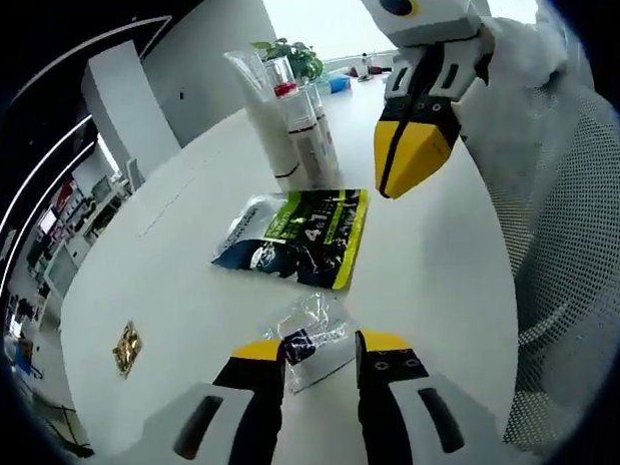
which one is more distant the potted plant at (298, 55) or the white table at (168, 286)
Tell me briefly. The potted plant, by depth.
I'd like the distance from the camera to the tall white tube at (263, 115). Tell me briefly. Estimated at 187 millimetres.
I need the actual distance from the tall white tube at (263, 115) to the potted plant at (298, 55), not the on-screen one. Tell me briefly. ~841 millimetres
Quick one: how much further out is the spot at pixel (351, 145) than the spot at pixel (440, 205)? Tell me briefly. 137 millimetres behind.
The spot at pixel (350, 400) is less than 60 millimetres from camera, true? no
